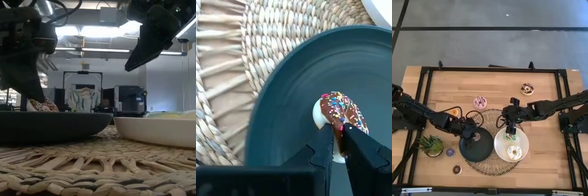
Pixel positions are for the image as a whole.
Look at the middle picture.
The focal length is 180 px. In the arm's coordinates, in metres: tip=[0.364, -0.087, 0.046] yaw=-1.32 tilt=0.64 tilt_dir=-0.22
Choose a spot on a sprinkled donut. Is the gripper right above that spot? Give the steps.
Sprinkled donut: at (341, 117)
Going straight down, the gripper lands at: (310, 132)
Offset right in the image ~ 0.003 m
Offset up in the image ~ 0.008 m
Image right, in the arm's axes = (cos(yaw), sin(yaw)) = (cos(-1.32), sin(-1.32)) = (0.248, -0.969)
Image up, in the arm's axes = (-sin(yaw), cos(yaw)) = (0.969, 0.248)
Move = offset right * image right + offset up * image up = 0.003 * (0.248, -0.969) + 0.008 * (0.969, 0.248) = (0.008, -0.001) m
Target = tip + move = (0.364, -0.087) + (0.008, -0.001) = (0.372, -0.088) m
Length of the move = sqrt(0.008**2 + (-0.001)**2) = 0.008 m
Lined up (within 0.02 m)? 0.008 < 0.02, so yes
